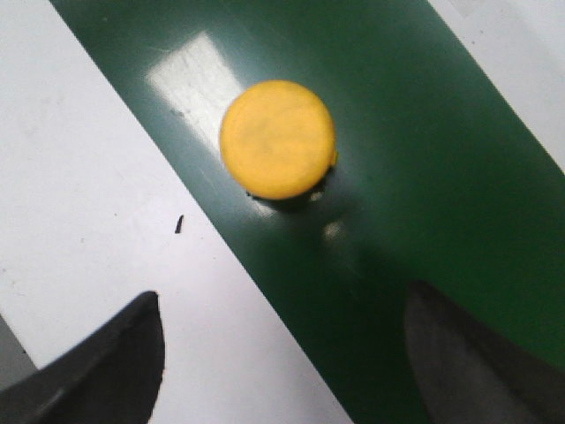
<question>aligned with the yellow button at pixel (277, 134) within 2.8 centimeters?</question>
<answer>No.</answer>
